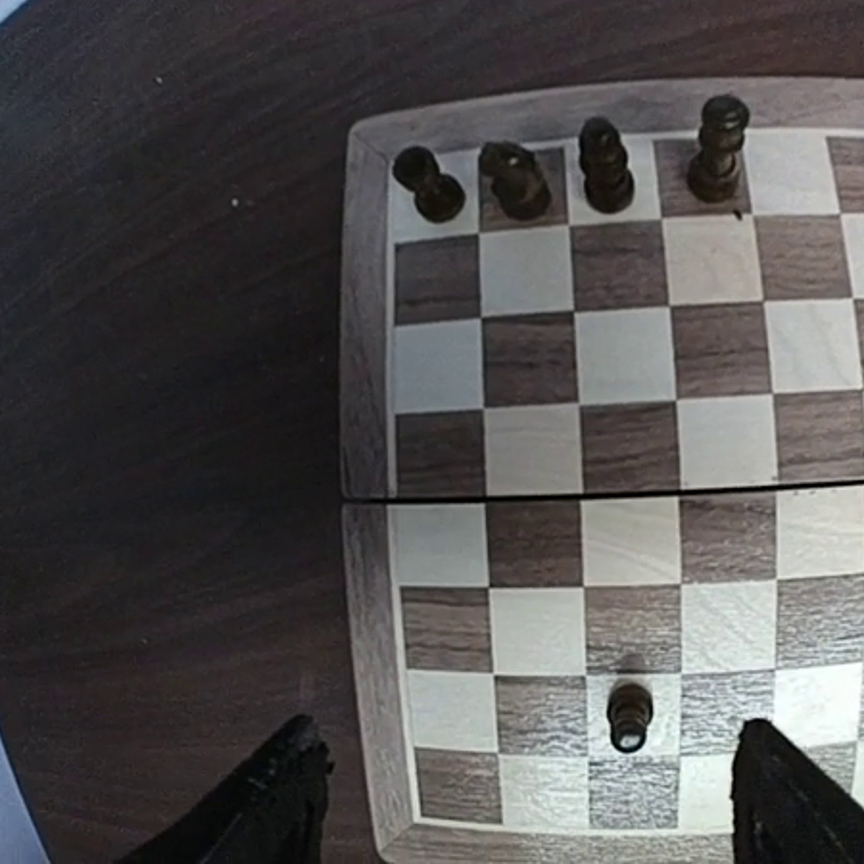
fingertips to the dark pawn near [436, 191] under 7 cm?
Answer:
no
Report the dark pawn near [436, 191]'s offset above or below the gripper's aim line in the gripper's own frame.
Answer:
7.3 cm up
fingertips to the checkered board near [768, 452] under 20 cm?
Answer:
yes
